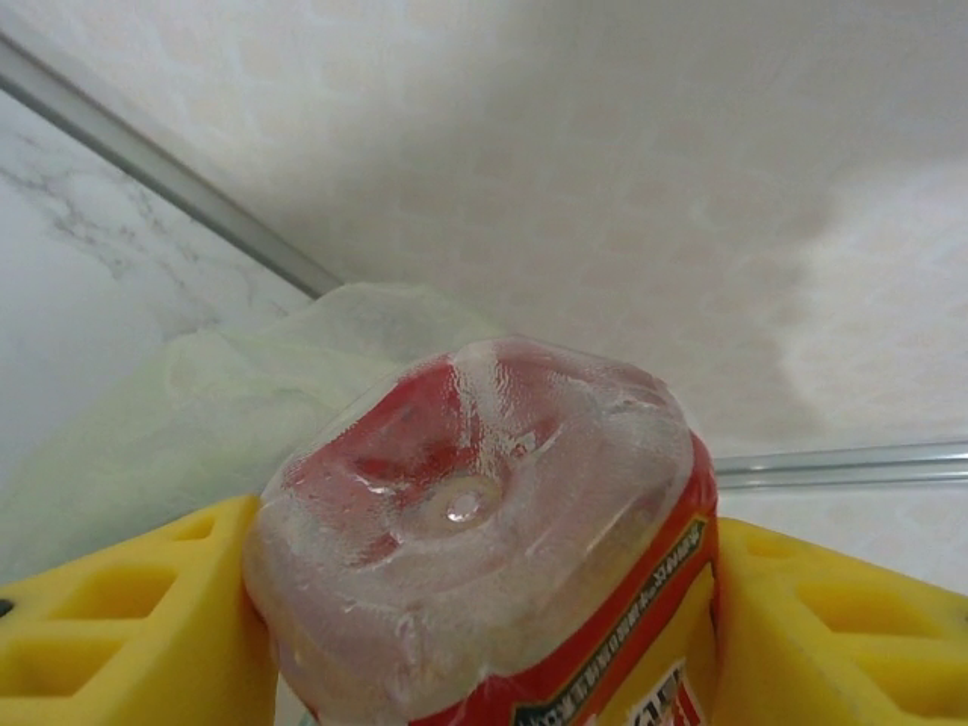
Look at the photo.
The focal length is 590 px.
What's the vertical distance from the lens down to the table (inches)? 15.3
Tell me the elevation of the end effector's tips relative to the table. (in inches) 12.8
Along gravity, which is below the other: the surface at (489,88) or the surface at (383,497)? surface at (489,88)
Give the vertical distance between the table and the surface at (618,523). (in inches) 14.0
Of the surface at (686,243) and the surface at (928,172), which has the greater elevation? surface at (928,172)
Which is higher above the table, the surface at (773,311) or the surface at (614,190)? surface at (773,311)
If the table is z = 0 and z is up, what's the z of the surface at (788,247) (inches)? 12.8
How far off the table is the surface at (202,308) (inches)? 0.0
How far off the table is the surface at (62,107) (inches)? 0.0
